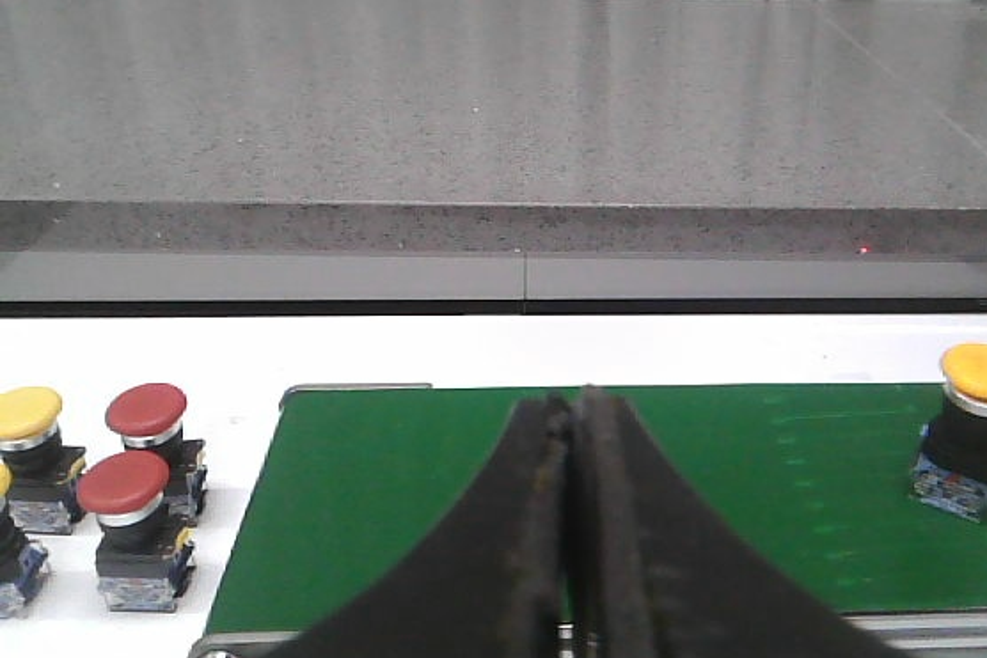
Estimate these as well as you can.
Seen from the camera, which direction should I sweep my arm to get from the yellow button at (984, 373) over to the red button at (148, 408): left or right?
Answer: Left
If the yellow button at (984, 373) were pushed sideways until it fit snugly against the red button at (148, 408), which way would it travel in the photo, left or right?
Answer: Left
